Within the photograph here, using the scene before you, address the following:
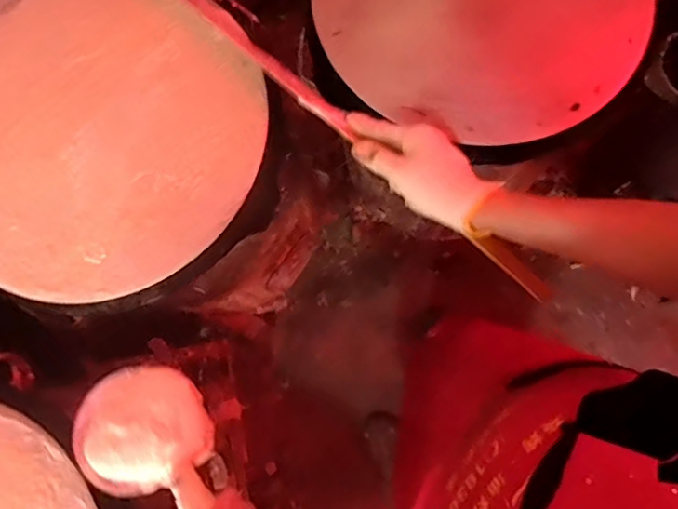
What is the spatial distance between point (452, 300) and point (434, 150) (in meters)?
0.917

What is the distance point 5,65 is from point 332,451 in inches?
40.45

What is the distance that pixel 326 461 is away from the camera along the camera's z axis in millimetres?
1304

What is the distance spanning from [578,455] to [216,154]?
437mm

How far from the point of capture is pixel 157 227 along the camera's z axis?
1.845 feet

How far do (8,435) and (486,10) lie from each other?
64.1cm

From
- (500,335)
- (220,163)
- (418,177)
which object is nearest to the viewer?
(418,177)

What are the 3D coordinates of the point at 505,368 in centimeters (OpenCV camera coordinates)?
(17.9, 11.9, 59.5)

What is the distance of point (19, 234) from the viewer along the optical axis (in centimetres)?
58.1

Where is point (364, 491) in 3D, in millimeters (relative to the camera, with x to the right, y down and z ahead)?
(59, 530, 1293)

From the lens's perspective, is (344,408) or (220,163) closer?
(220,163)

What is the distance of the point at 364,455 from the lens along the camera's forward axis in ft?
4.258

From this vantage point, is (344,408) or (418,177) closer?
(418,177)

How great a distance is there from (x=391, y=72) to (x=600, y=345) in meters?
1.017

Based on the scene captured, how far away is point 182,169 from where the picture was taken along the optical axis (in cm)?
57.5

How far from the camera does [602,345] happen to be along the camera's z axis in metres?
1.318

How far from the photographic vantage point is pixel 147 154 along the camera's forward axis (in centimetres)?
58.0

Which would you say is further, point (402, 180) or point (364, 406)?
point (364, 406)

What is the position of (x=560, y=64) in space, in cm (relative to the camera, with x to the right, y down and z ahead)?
(24.0, -20.6, 57.4)

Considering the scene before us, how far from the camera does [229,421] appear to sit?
1.003 m

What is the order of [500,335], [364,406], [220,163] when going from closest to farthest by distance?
[220,163] → [500,335] → [364,406]

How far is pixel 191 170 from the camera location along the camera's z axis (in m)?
0.575

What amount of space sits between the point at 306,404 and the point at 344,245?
1.270 ft
